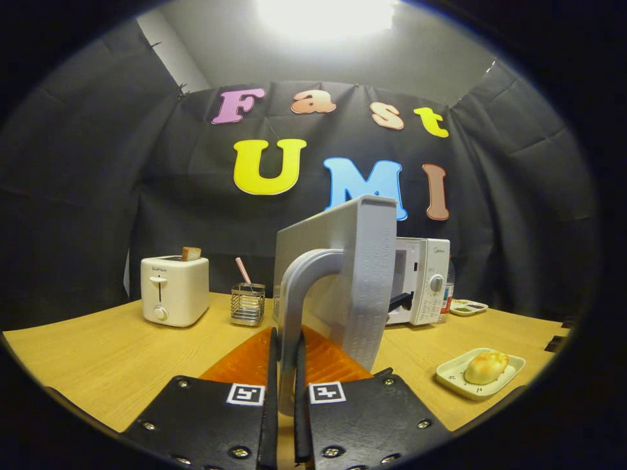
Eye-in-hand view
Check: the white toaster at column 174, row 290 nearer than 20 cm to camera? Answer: no
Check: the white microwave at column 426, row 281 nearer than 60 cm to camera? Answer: yes
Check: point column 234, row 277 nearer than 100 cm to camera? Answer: yes
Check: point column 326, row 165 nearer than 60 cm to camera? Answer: no
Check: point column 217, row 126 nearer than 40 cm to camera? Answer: no
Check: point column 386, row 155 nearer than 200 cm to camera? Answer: yes
